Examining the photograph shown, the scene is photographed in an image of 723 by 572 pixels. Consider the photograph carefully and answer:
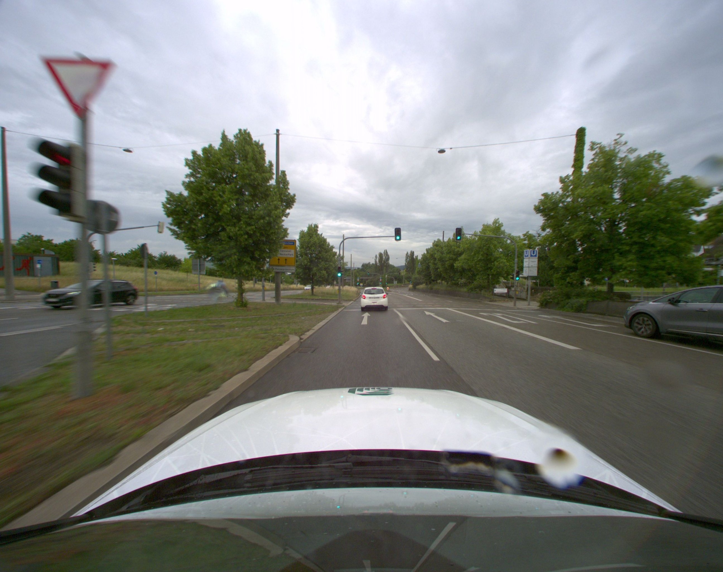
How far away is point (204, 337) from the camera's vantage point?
7.25m

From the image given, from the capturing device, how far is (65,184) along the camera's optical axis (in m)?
3.13

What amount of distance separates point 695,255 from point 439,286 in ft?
121

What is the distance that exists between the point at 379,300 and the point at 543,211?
35.6ft

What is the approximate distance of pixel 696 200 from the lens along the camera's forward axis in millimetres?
12202

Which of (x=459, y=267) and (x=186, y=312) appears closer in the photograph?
(x=186, y=312)

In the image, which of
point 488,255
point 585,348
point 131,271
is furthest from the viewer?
point 131,271

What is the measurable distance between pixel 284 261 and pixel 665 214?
2056 centimetres

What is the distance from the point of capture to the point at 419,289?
71006 mm

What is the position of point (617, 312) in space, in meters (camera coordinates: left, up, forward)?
(-12.19, -1.37, 13.13)

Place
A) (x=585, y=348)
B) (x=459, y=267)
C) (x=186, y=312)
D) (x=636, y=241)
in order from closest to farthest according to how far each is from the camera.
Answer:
(x=585, y=348)
(x=186, y=312)
(x=636, y=241)
(x=459, y=267)

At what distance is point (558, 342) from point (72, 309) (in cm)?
2114

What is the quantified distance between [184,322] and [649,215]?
2004 cm

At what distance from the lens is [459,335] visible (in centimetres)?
788

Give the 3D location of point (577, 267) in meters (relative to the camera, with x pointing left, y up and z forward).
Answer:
(-13.94, 1.07, 17.90)

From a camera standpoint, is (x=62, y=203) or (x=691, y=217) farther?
(x=691, y=217)

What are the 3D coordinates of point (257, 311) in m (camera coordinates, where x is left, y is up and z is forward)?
(5.46, -1.33, 13.52)

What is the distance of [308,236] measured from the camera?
30679 mm

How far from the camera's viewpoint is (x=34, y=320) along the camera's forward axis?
9.97 m

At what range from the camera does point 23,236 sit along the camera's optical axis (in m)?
77.1

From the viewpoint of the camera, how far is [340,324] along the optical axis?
424 inches

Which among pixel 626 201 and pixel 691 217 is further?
pixel 626 201

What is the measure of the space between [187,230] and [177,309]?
436cm
